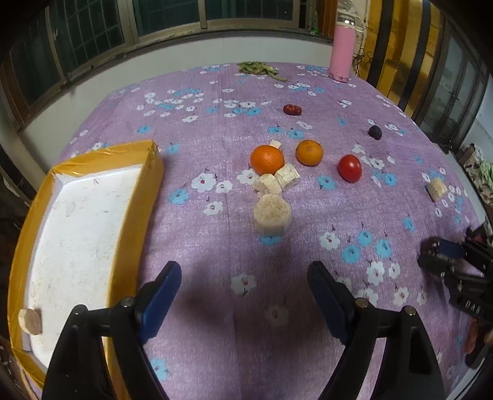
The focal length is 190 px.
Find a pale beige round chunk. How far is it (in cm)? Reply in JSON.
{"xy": [273, 214], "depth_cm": 14.3}
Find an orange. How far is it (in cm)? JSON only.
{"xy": [266, 158], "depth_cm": 17.6}
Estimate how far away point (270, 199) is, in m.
0.148
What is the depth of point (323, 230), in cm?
16.4
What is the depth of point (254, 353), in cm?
11.1
